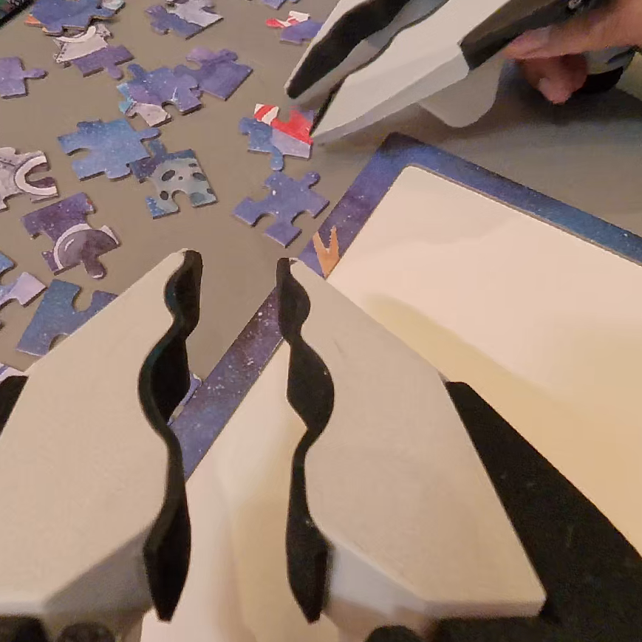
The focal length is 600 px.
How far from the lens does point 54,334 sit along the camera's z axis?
193mm

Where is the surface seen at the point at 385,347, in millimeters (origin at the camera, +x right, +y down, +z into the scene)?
(10, 5, 106)

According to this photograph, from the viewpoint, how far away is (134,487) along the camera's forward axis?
7.4cm

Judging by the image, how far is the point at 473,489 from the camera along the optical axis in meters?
0.080

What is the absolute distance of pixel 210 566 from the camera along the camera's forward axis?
16.4 cm

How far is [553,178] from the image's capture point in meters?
0.276

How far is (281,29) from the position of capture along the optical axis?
1.008 ft

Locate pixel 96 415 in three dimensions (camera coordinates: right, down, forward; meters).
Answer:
(-0.034, 0.014, 0.084)

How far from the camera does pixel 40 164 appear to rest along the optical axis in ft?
0.762

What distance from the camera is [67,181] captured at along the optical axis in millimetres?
231

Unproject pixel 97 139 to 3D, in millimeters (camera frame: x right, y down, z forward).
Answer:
(-98, -78, 245)

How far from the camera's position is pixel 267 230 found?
23.4cm
